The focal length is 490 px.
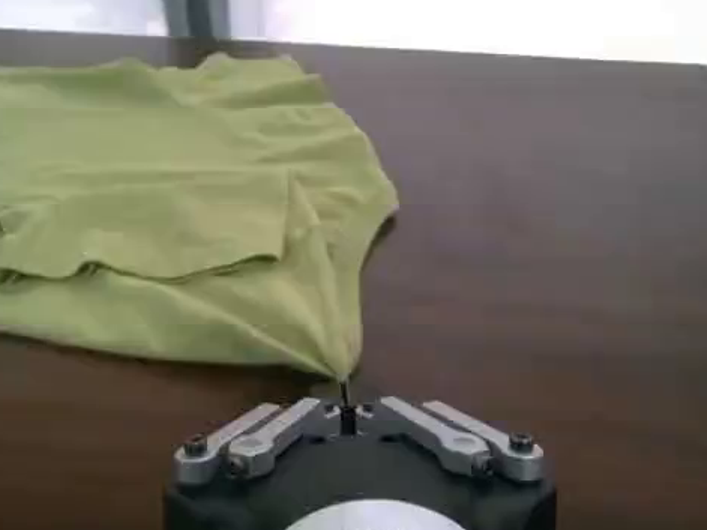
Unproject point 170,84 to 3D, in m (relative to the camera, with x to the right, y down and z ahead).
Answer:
(-0.169, -0.165, 0.439)

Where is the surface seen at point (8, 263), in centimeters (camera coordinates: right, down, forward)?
(-19.9, -0.1, 26.6)

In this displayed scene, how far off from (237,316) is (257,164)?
145 millimetres

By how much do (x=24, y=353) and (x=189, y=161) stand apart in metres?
0.181

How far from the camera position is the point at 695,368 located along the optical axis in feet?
0.859

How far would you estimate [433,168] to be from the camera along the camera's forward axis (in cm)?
37.7

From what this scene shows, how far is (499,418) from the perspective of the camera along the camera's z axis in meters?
0.232

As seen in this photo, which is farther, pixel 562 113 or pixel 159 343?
pixel 562 113

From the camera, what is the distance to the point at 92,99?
0.423 meters

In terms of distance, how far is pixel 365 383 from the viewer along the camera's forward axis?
0.238 metres

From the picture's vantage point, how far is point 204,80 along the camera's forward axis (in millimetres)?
454

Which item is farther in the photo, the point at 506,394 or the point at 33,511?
the point at 506,394

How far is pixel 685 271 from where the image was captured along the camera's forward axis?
316 millimetres

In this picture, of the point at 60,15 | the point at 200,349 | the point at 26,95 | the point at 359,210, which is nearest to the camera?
the point at 200,349

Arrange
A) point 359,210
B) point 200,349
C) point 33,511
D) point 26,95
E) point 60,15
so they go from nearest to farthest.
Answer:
point 33,511 → point 200,349 → point 359,210 → point 26,95 → point 60,15

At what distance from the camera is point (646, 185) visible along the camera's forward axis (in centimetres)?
38.1

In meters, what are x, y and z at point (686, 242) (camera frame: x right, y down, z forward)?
(0.218, -0.015, 0.336)

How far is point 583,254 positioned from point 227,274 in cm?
22.1

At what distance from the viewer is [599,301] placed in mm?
291

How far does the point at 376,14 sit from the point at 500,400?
25.81 inches

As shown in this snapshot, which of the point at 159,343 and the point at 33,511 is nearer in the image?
the point at 33,511

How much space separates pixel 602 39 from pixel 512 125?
431 millimetres

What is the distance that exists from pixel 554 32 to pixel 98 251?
2.341 ft
